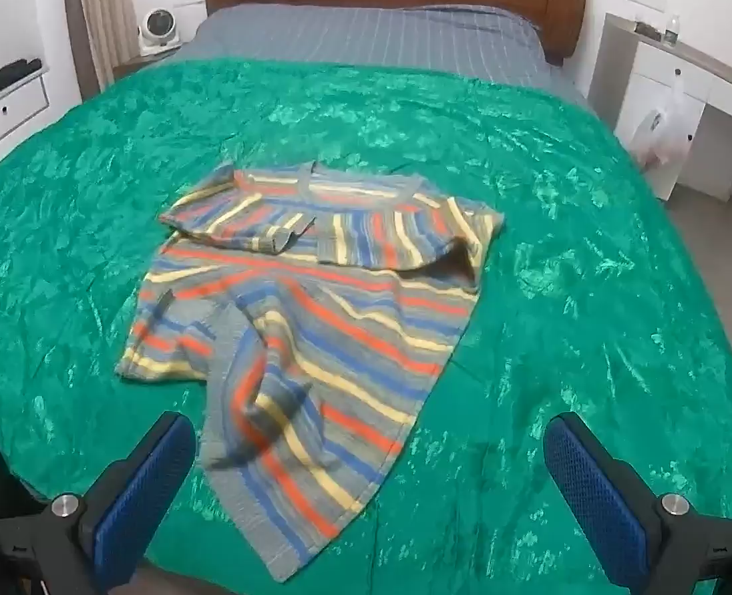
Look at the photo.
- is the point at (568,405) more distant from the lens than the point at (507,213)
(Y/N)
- N
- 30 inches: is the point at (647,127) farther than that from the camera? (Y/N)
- Y
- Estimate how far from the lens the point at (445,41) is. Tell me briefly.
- Maybe 50.8 inches.
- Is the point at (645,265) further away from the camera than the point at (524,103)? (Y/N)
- N
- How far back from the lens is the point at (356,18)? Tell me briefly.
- Depth: 55.1 inches.
